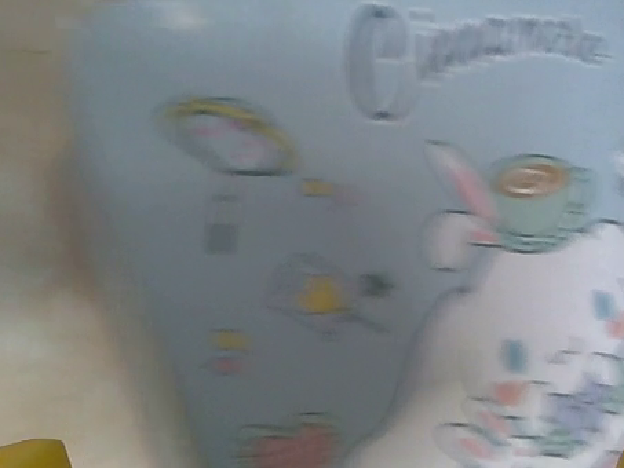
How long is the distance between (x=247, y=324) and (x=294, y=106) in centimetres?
3.9

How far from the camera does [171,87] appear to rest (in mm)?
90

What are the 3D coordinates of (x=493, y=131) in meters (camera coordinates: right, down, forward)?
(0.041, -0.023, 0.121)

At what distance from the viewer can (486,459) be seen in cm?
11.0

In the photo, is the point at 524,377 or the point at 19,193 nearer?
the point at 524,377

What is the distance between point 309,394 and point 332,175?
0.039m

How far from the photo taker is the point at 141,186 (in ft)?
0.283

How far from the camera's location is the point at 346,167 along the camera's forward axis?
10.1 centimetres

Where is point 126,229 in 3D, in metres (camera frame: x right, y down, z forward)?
(-0.028, -0.001, 0.085)

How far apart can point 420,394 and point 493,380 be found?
0.064ft

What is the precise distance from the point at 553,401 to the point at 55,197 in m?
0.136

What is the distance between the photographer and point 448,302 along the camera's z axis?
0.109 meters

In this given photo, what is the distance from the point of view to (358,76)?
10.5cm

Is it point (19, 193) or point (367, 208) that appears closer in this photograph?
point (367, 208)

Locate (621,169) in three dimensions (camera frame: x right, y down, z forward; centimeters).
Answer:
(8.1, -1.7, 13.8)

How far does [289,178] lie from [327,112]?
0.051 ft

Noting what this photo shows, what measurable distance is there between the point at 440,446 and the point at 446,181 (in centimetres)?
5.4

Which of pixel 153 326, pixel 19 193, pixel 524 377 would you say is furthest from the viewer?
pixel 19 193

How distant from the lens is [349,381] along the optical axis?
0.097 m

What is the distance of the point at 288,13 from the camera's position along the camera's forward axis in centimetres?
10.0

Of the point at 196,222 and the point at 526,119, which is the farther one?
the point at 526,119

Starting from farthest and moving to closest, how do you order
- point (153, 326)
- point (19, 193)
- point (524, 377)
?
point (19, 193) > point (524, 377) > point (153, 326)

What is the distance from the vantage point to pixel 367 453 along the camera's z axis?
0.320 feet
